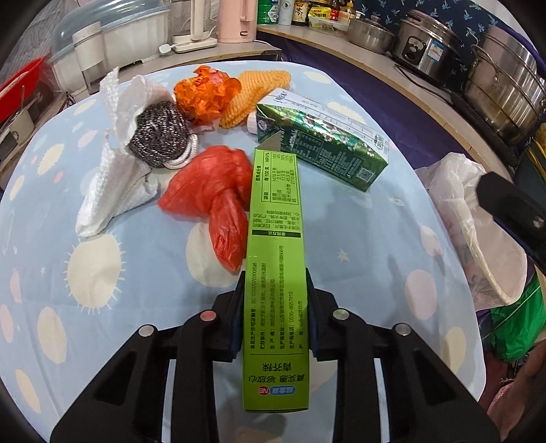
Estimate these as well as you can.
Q: Check whether the distance from the camera to the surface at (197, 61) exceeds 290 mm.
(A) Yes
(B) No
A: A
Q: Along the viewing direction, how far away is the surface at (416, 238)?
(A) 113 mm
(B) 171 mm
(C) 260 mm
(D) 74 mm
A: B
Q: What's the z-distance of the surface at (146, 289) from the camera?
(A) 60 mm
(B) 227 mm
(C) 116 mm
A: C
Q: Is the surface at (115, 268) more in the foreground than the surface at (363, 331)?
(A) No
(B) Yes
A: A
Q: Does the surface at (123, 280) fall at a range of less than 60 mm from the camera?
(A) Yes
(B) No
A: B
Q: Taking 100 mm as the threshold, is the surface at (264, 66) beyond it from the camera?
(A) No
(B) Yes
A: B
Q: The surface at (264, 66) from the surface at (363, 331), distance?
(A) 247 mm
(B) 411 mm
A: B
